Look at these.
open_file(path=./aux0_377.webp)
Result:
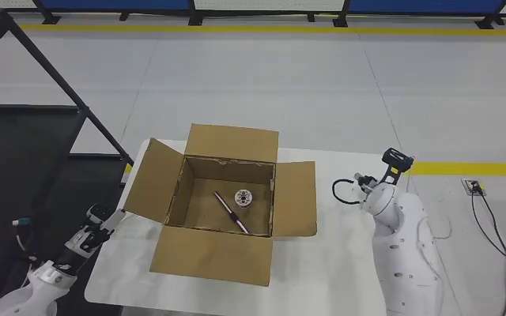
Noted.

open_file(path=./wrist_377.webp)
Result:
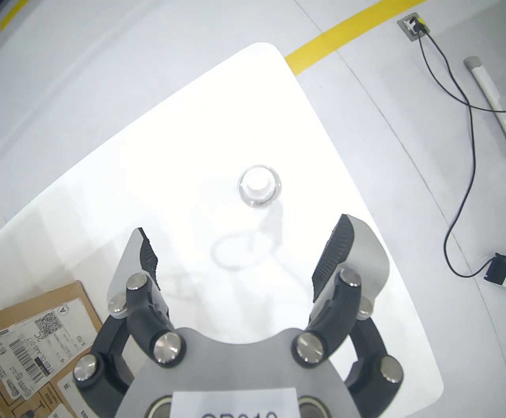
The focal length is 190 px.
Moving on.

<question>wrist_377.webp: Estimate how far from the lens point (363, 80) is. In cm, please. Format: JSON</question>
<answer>{"result_cm": 80.2}</answer>
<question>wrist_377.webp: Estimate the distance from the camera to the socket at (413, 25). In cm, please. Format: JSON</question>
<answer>{"result_cm": 76.5}</answer>
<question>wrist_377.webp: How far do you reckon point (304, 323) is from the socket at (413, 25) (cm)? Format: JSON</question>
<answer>{"result_cm": 132.3}</answer>
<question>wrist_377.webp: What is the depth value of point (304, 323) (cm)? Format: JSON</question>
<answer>{"result_cm": 25.9}</answer>
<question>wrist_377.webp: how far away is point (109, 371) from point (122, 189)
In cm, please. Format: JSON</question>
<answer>{"result_cm": 27.6}</answer>
